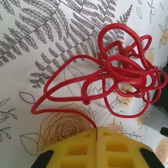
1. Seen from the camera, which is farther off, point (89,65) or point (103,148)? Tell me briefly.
It would be point (89,65).
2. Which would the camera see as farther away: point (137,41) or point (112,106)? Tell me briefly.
Point (112,106) is the farther one.
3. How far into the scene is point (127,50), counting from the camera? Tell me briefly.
Maybe 9.1 cm.
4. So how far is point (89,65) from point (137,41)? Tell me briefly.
roughly 3.3 cm
